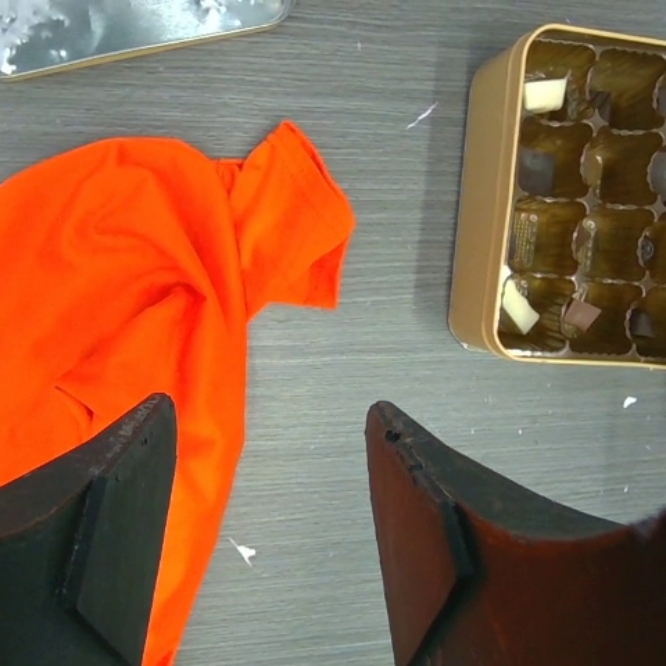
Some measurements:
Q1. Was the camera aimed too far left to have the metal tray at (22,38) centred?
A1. no

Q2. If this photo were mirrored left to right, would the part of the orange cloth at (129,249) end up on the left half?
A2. no

